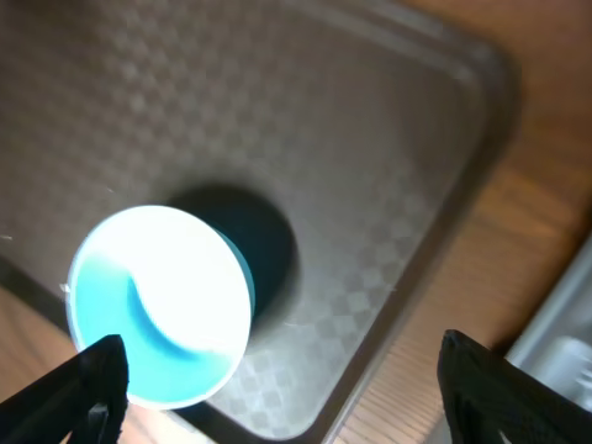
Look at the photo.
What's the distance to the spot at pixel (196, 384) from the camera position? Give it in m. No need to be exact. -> 0.24 metres.
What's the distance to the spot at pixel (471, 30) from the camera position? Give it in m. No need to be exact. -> 0.24 metres.
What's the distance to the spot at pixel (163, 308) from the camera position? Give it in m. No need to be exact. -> 0.28 metres.
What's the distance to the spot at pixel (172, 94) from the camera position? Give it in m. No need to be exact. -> 0.28 metres.
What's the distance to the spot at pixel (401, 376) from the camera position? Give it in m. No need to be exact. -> 0.25 metres.
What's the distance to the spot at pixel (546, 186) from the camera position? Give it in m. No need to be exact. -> 0.23 metres.
